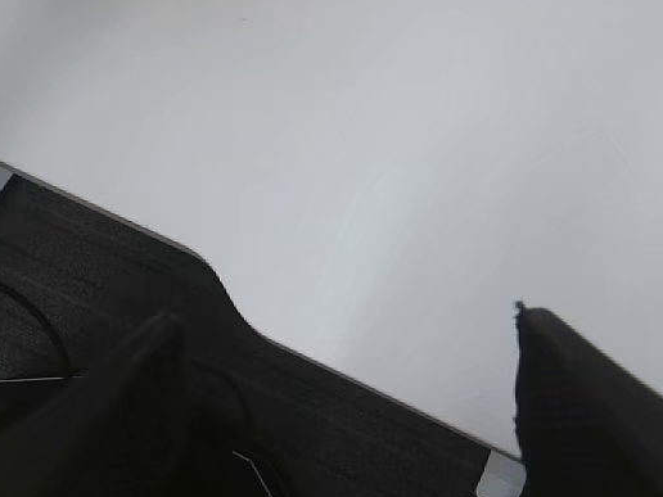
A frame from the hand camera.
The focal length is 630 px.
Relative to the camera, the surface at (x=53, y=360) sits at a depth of 109.6 cm.
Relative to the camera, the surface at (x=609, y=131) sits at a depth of 33.8 cm.
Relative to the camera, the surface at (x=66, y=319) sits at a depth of 111.8 cm.
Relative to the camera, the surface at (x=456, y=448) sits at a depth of 100.5 cm.
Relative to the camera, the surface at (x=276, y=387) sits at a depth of 105.2 cm.
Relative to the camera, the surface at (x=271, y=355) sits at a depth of 107.1 cm.
